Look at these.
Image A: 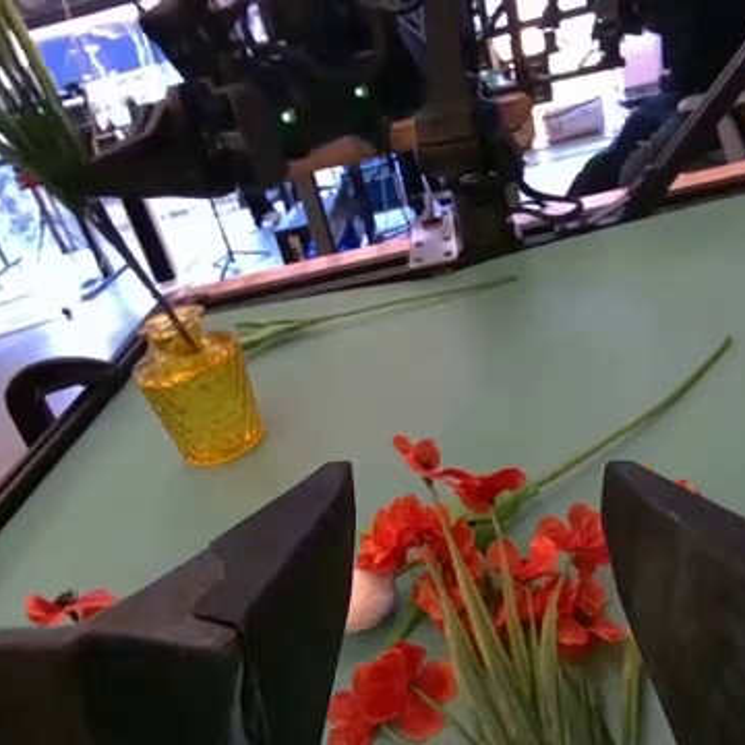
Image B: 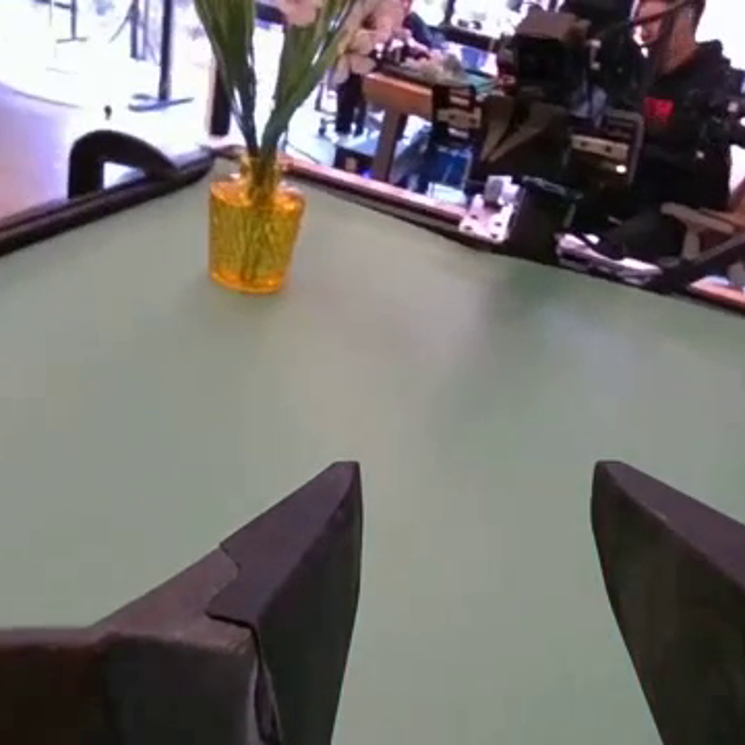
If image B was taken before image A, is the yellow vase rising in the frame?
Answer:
No.
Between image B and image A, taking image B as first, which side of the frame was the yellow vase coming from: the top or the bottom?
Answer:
The top.
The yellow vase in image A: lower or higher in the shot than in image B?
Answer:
Lower.
